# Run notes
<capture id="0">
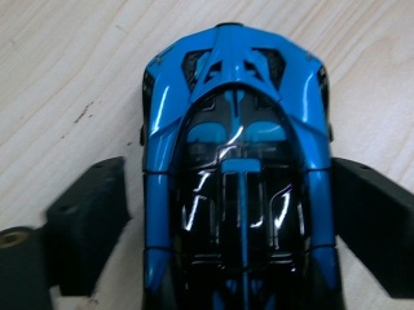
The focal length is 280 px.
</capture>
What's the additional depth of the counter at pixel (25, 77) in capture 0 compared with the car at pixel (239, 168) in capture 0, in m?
0.056m.
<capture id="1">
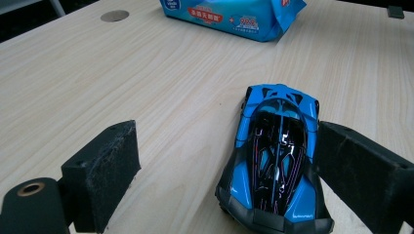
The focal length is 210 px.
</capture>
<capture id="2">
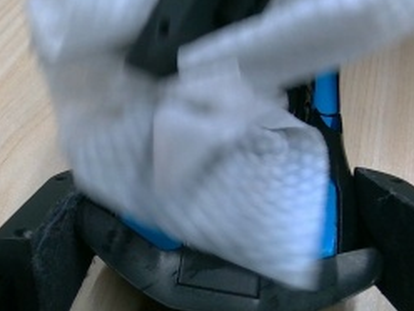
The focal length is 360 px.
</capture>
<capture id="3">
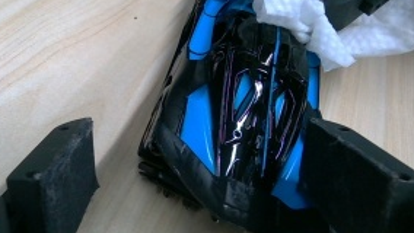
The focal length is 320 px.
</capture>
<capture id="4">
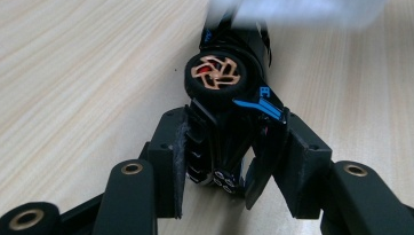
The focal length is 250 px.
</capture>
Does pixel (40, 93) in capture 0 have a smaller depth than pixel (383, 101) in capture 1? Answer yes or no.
Yes.
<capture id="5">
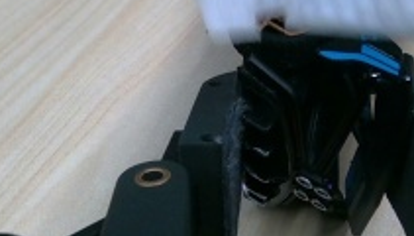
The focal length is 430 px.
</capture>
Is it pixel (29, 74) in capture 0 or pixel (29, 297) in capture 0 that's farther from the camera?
Pixel (29, 74) in capture 0.
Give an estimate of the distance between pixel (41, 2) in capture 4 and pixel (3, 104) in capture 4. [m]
0.121m.
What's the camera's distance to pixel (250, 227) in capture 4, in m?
0.117m.
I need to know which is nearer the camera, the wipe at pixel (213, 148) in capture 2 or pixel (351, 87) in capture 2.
The wipe at pixel (213, 148) in capture 2.
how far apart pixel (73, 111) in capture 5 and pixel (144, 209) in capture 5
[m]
0.101m.
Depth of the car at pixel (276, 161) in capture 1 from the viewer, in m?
0.142m.
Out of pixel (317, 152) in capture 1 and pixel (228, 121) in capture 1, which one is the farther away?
Pixel (228, 121) in capture 1.
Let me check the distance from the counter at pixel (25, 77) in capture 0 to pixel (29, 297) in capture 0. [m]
0.120m.
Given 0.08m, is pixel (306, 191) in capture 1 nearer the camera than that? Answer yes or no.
No.
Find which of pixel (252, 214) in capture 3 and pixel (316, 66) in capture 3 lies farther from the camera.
Pixel (316, 66) in capture 3.
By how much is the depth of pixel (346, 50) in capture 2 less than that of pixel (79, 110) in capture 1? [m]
0.154m.
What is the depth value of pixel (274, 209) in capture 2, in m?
0.066m.
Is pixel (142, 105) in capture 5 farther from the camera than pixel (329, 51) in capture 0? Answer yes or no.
Yes.
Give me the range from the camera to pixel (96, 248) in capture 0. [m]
0.069m.
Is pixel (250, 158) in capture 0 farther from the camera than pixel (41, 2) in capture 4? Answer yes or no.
No.
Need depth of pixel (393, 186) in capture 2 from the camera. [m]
0.078m.
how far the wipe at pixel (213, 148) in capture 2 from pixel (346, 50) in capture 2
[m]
0.030m.
